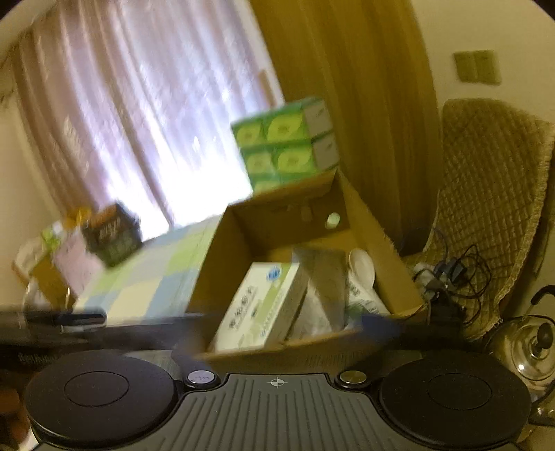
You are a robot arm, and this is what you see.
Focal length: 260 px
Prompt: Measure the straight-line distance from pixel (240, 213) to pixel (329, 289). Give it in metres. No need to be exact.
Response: 0.24 m.

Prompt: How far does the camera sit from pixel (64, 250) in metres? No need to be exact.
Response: 1.07 m.

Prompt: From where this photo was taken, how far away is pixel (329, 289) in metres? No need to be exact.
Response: 0.30 m.

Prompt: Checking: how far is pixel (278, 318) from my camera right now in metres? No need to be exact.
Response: 0.24 m.

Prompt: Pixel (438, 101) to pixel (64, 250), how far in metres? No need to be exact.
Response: 1.80 m.

